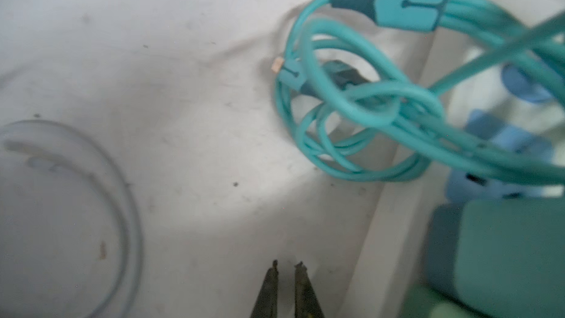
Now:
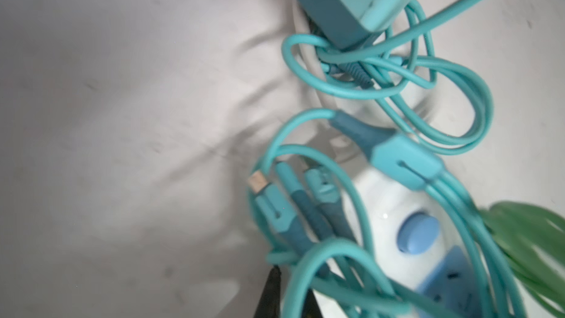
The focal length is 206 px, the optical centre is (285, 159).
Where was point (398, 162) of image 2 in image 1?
moved
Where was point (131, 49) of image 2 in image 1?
out of view
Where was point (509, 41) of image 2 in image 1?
out of view
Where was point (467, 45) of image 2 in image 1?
out of view
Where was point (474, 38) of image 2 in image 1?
out of view
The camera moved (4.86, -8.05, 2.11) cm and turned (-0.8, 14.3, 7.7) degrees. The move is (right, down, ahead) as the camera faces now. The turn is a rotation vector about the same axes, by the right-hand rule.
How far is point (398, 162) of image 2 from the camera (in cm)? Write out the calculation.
Same point in image 1: it moved, so can't triangulate
Estimated depth ≈ 8.4 cm
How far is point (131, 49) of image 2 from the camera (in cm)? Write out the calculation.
Same point in image 1: out of view, so can't triangulate
Estimated depth ≈ 8.8 cm
